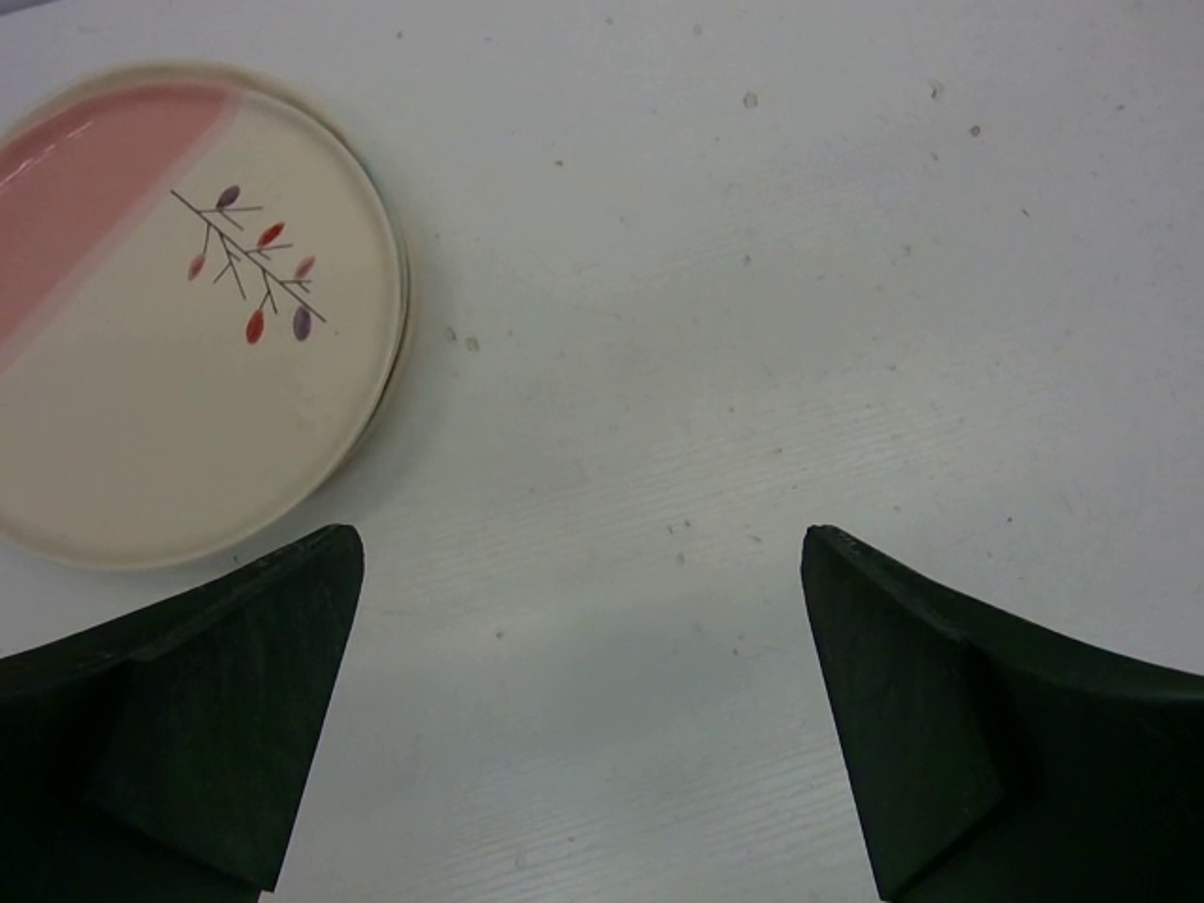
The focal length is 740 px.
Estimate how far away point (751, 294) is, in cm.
33.7
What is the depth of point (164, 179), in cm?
31.3
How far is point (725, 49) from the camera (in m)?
0.357
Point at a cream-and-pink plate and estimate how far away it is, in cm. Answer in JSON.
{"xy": [207, 292], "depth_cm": 30.6}
